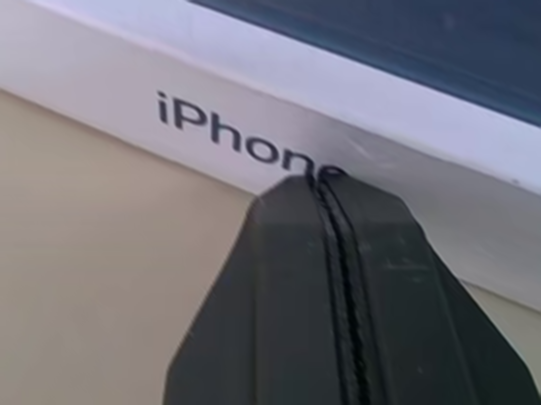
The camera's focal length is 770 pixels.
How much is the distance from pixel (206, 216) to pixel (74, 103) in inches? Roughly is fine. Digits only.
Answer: 1
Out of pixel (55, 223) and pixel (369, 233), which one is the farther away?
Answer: pixel (55, 223)
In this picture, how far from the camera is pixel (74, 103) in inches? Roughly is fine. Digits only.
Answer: 4
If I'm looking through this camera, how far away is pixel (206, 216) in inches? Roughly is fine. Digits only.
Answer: 5
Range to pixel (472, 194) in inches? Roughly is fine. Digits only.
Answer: 4
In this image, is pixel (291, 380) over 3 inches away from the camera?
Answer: Nope.
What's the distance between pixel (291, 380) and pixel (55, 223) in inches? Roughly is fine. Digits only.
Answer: 3
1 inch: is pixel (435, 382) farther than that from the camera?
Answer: Yep.
